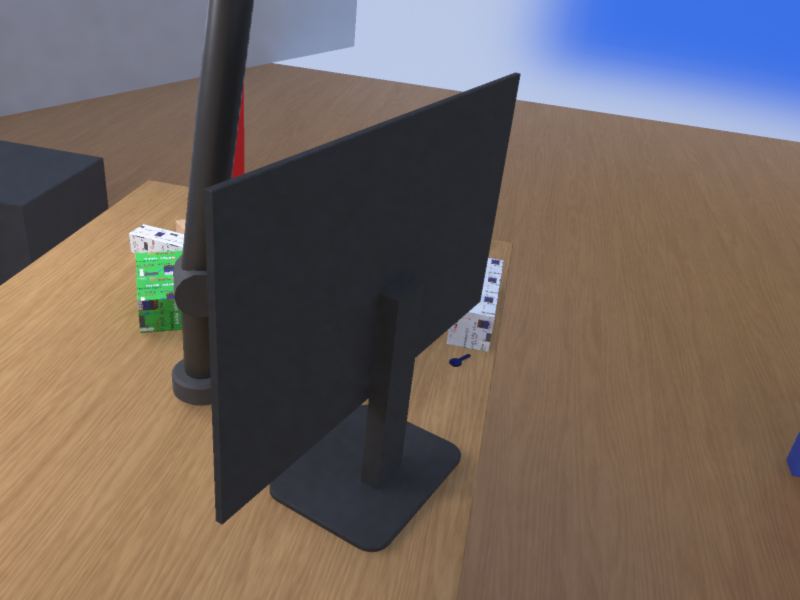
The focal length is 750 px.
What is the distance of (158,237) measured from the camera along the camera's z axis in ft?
4.52

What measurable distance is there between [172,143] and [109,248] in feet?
9.61

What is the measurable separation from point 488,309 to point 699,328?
6.633 feet

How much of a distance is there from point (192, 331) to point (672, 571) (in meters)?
1.45

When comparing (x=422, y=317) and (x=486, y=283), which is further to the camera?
(x=486, y=283)

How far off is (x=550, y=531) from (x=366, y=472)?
3.903ft

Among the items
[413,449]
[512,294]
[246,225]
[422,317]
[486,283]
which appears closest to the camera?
[246,225]

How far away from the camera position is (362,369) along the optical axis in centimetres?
82.9

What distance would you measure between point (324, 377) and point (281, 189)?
237mm

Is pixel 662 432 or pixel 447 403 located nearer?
pixel 447 403

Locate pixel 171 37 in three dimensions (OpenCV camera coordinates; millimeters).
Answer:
(-1527, -1754, 5019)

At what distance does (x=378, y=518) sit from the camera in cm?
88.3

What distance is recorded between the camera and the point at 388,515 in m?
0.89

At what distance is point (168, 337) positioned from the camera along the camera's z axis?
3.857 feet

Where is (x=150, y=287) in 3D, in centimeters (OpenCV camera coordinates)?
(-39.3, -2.0, 118.4)

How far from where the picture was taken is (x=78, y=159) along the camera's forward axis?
2769mm

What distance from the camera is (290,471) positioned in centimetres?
93.5

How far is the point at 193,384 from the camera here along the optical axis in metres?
1.02

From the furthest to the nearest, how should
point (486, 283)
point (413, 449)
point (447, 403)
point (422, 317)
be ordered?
point (486, 283), point (447, 403), point (413, 449), point (422, 317)

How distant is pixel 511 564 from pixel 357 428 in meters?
1.02

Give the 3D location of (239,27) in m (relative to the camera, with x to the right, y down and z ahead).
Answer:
(-0.175, -0.297, 0.818)

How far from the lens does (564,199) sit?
3994 millimetres

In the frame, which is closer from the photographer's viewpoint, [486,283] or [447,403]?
[447,403]
